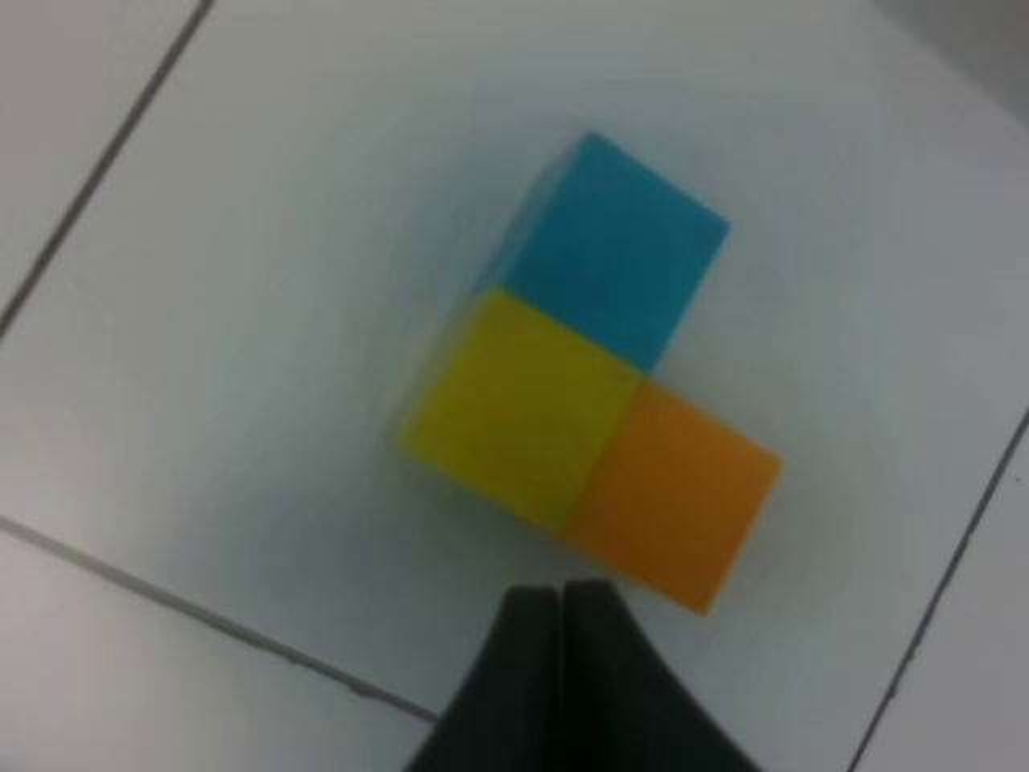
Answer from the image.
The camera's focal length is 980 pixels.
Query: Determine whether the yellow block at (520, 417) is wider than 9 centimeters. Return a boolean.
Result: False
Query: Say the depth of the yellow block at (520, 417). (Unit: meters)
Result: 0.209
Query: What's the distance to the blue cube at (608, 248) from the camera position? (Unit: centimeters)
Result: 21.6
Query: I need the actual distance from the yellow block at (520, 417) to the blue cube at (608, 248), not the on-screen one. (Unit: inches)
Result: 1.7
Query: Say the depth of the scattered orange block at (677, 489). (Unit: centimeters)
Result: 22.2
